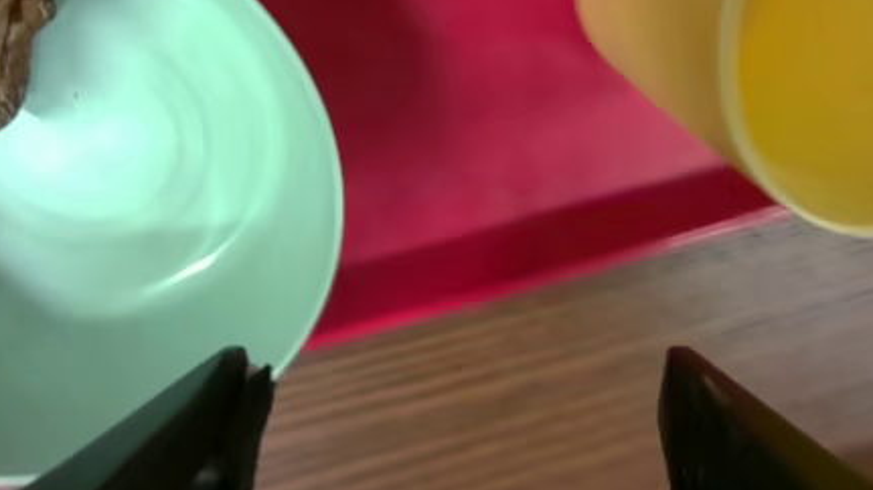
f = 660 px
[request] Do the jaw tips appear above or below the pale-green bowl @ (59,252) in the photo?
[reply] below
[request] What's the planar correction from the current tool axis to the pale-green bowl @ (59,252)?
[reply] 10.2 centimetres left, then 2.4 centimetres down
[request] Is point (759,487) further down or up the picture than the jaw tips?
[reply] down
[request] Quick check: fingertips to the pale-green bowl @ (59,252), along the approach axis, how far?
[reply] 6.7 centimetres
